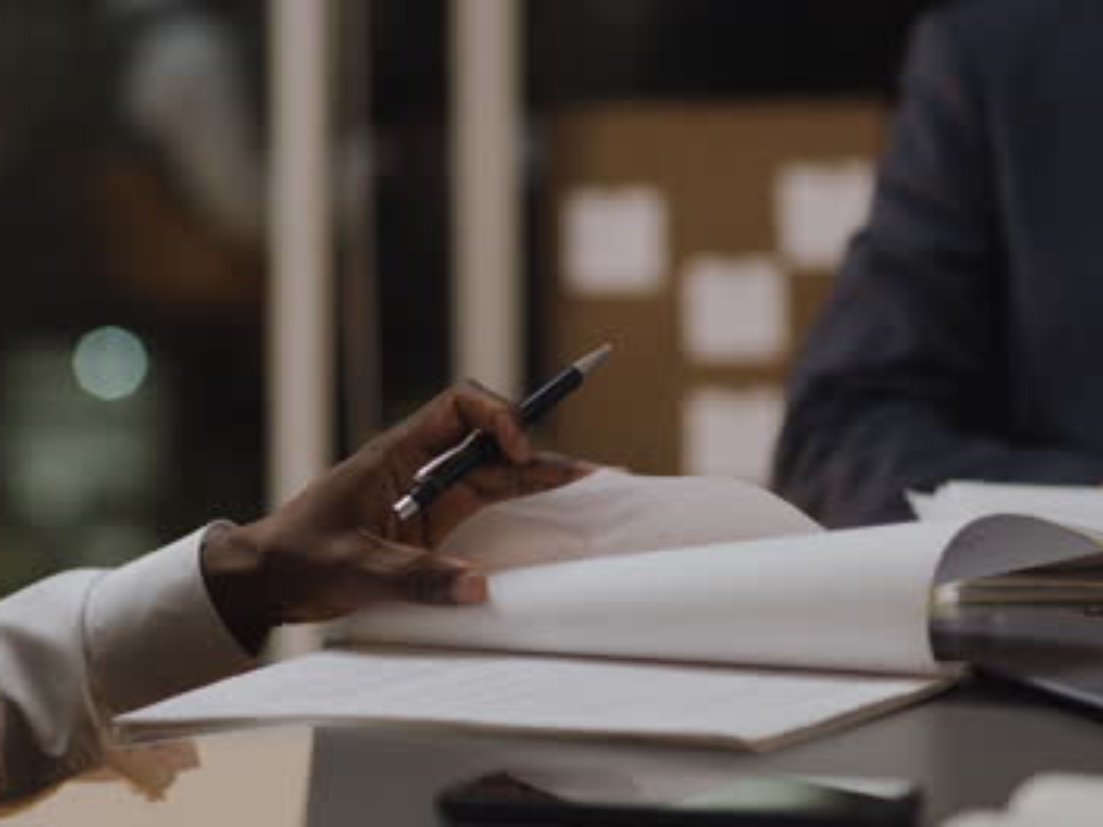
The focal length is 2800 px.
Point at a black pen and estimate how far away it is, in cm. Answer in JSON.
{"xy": [487, 443], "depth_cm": 128.3}
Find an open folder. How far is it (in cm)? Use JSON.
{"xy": [653, 621], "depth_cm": 117.3}
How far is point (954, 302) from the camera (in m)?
1.854
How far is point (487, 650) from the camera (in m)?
1.204
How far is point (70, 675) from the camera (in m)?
1.409
